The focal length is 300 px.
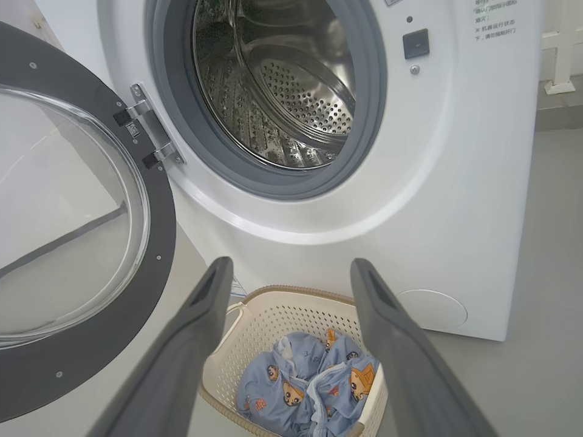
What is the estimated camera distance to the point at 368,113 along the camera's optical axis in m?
0.329

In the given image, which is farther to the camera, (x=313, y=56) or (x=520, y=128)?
(x=313, y=56)

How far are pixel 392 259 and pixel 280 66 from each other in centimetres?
47.2

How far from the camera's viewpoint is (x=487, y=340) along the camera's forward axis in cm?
48.2

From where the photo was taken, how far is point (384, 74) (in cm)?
30.0

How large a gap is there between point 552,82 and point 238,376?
115.2 centimetres

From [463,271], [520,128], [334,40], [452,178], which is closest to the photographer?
[520,128]

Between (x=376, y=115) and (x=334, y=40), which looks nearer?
(x=376, y=115)

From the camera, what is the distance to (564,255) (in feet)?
1.801

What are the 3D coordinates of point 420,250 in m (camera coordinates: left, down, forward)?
(-0.170, 0.044, 0.403)

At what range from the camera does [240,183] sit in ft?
1.594

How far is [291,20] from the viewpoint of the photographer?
0.580m

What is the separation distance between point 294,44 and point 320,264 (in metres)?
0.450

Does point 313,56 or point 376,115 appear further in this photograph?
point 313,56

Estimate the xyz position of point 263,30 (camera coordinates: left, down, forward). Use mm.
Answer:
(57, -383, 599)

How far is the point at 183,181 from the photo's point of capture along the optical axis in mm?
529

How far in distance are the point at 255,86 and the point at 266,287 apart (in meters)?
0.449

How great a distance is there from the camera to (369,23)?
0.904 feet

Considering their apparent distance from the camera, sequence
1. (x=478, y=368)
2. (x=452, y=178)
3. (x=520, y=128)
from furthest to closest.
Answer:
(x=478, y=368), (x=452, y=178), (x=520, y=128)

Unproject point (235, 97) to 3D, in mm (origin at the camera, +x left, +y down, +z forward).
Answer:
(123, -265, 648)

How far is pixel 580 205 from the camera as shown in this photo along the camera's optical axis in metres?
0.624

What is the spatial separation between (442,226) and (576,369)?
298mm

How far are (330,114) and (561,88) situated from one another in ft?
2.380
